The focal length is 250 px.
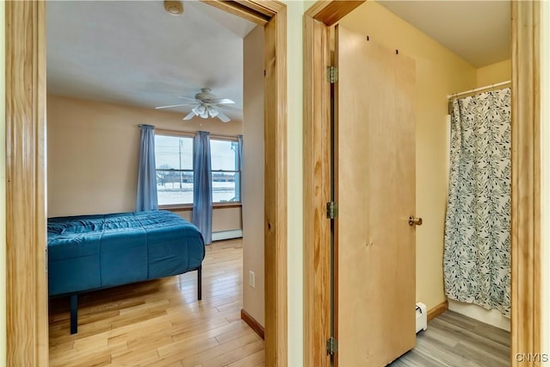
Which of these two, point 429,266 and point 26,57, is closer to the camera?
point 26,57

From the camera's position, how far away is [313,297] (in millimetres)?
1284

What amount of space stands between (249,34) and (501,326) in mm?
3178

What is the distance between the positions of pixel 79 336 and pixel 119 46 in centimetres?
249

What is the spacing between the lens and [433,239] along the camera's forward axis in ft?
7.41

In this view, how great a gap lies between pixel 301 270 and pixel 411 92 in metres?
1.41

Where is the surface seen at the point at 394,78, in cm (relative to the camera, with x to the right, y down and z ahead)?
(76, -67, 160)

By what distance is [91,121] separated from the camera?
3.96 metres

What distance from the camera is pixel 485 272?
7.09ft

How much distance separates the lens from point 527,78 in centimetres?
66

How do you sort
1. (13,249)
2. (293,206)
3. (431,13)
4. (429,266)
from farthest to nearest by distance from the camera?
1. (429,266)
2. (431,13)
3. (293,206)
4. (13,249)

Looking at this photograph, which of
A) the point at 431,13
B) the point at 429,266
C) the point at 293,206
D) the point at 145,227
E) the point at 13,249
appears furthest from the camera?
the point at 145,227

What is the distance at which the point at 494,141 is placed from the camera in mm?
2112

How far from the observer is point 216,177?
17.0 feet

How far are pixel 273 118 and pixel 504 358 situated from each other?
7.35 ft

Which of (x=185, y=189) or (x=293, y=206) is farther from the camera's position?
(x=185, y=189)

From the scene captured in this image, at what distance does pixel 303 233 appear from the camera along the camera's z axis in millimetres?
1331

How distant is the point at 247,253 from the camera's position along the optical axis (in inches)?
85.5

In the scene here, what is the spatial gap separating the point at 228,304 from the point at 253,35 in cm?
245

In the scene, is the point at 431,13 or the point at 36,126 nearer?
the point at 36,126

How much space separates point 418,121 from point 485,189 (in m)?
0.84

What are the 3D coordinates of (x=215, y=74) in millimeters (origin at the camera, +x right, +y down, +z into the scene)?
(-697, -1277, 2937)

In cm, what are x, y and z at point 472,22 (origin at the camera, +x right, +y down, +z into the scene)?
(156, -127, 198)
